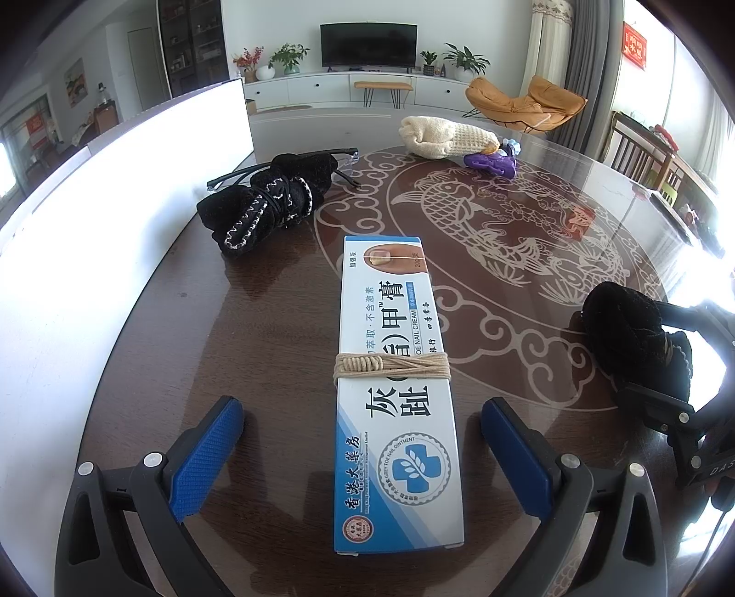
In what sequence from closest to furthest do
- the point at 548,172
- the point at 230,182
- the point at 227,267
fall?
1. the point at 227,267
2. the point at 230,182
3. the point at 548,172

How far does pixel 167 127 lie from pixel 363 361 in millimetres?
217

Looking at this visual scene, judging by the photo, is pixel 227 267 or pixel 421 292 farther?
pixel 227 267

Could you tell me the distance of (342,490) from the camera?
7.4 cm

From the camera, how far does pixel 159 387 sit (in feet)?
0.384

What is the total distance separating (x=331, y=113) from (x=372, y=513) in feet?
1.709

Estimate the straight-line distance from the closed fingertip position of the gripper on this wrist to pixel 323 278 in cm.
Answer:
6.7

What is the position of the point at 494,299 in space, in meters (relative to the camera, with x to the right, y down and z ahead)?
(0.077, -0.011, 0.149)

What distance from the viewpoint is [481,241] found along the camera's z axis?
0.588ft

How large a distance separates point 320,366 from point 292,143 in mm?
302

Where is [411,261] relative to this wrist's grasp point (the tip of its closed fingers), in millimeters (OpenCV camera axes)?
(25, -63, 2)

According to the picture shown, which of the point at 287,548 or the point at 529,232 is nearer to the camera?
the point at 287,548

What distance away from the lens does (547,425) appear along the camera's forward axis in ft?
0.347

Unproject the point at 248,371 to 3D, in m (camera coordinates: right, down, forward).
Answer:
(-0.052, 0.025, 0.125)

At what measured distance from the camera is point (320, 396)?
11.8 cm

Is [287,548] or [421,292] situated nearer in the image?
[287,548]

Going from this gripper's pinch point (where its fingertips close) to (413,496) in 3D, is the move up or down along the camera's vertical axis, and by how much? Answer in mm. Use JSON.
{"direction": "down", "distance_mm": 19}

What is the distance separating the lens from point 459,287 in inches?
6.07

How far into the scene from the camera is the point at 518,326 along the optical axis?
0.455 ft

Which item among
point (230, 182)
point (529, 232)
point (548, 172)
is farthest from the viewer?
point (548, 172)

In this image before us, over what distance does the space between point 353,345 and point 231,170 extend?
0.848 ft

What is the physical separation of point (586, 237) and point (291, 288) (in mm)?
262

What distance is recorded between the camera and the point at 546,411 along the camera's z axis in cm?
11.0

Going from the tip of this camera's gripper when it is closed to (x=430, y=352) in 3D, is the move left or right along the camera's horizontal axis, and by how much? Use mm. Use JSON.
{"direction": "right", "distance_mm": 27}

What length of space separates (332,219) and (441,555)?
20.4cm

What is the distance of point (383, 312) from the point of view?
114 mm

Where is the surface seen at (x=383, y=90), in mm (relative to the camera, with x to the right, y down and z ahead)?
(209, -2040, 1915)
